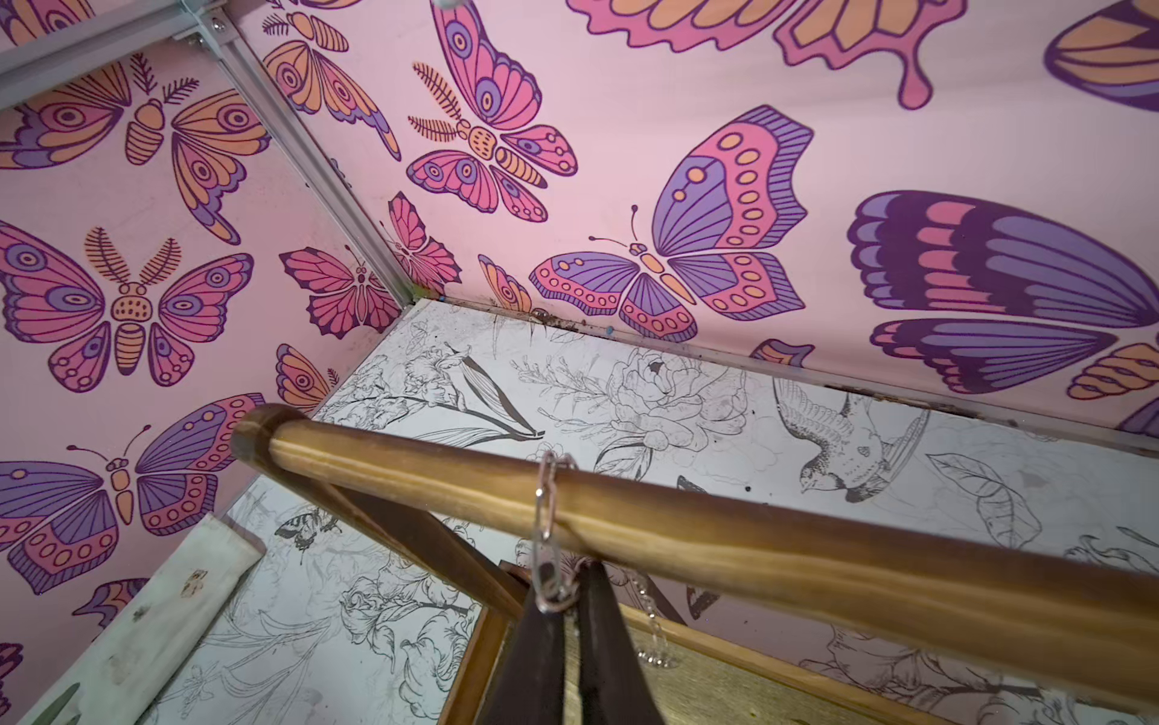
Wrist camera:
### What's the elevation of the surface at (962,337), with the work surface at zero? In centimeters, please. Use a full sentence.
Relative to the work surface, the height of the surface at (962,337) is 4.3 centimetres.

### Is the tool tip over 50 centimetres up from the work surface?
No

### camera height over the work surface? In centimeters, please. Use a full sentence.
The lens's height over the work surface is 33.3 centimetres.

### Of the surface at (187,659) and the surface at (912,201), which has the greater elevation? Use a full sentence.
Of the surface at (187,659) and the surface at (912,201), the surface at (912,201) is higher.

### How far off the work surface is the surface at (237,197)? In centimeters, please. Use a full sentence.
Measured up from the work surface, the surface at (237,197) is at 22.2 centimetres.

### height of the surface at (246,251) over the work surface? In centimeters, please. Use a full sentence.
Measured up from the work surface, the surface at (246,251) is at 17.1 centimetres.

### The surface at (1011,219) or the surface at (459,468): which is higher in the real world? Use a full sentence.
Of the surface at (1011,219) and the surface at (459,468), the surface at (459,468) is higher.

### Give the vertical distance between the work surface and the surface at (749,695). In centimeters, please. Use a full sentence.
Relative to the work surface, the height of the surface at (749,695) is 0.0 centimetres.

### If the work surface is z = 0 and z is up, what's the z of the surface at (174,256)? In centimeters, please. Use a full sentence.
Measured up from the work surface, the surface at (174,256) is at 21.1 centimetres.

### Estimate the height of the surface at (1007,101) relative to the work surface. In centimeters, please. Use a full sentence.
The surface at (1007,101) is 19.7 centimetres above the work surface.

